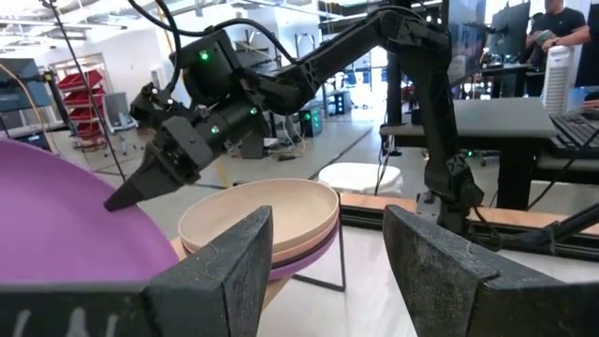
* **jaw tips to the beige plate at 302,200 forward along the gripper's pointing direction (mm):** 271
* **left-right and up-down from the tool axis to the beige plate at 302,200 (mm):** left 10, down 120
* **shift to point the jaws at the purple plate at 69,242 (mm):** left 242, down 114
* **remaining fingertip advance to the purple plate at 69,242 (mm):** 159
